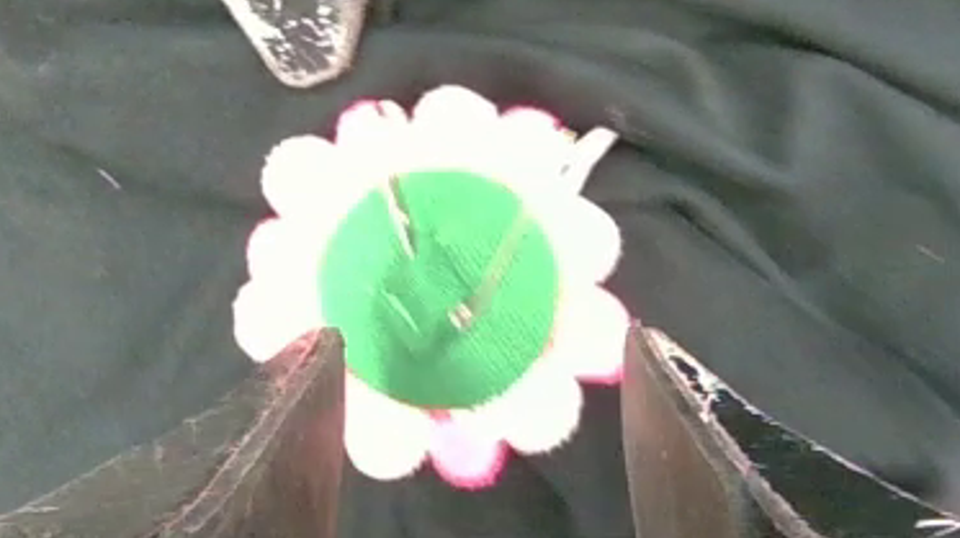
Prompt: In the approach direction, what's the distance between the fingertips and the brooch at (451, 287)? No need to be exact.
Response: 0.02 meters

